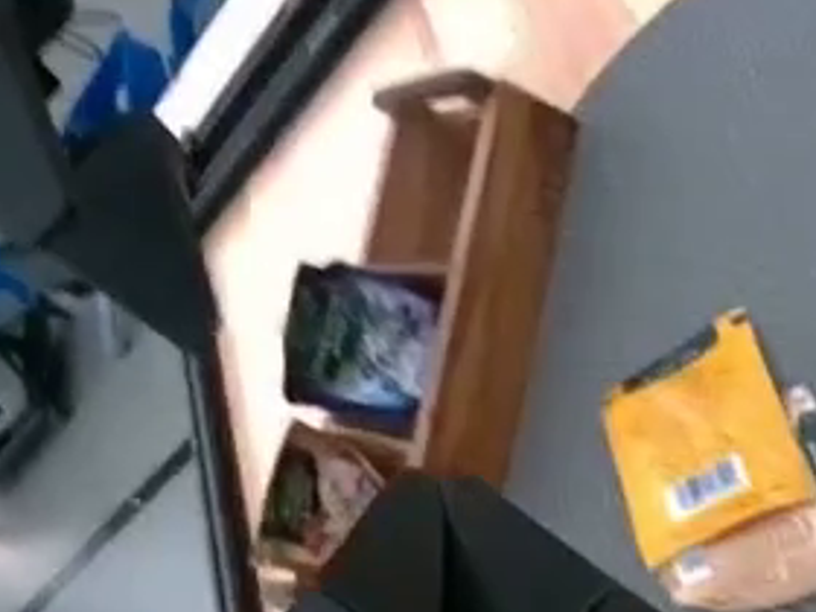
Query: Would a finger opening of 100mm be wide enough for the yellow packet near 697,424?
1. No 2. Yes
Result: 2. Yes
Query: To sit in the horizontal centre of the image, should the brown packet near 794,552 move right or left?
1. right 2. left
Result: 2. left
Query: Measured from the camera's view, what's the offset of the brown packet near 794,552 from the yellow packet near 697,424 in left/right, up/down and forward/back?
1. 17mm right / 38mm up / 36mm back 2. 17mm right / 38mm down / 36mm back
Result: 2. 17mm right / 38mm down / 36mm back
